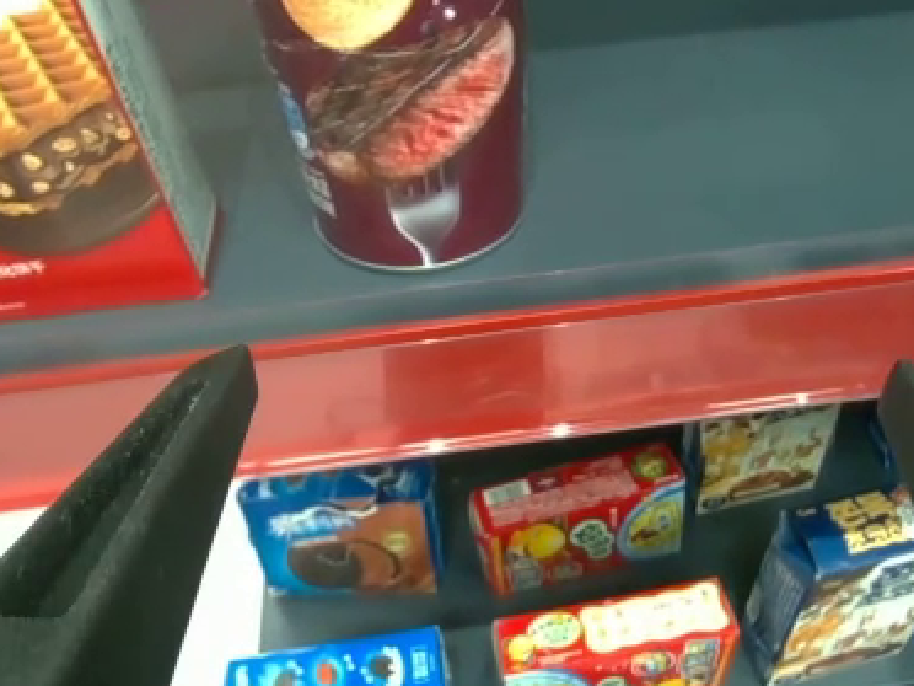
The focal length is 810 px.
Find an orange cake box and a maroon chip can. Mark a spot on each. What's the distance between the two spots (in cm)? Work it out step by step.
Orange cake box: at (598, 655), depth ≈ 44.0 cm
Maroon chip can: at (391, 47), depth ≈ 17.1 cm
Gap across the image ≈ 21.6 cm
Depth gap = 44.0 - 17.1 = 26.9 cm
Straight-line distance = sqrt(gap across the image^2 + depth gap^2) = sqrt(21.6^2 + 26.9^2) = 34.5 cm
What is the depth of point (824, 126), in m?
0.250
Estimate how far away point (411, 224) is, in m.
0.202
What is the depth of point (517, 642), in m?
0.443
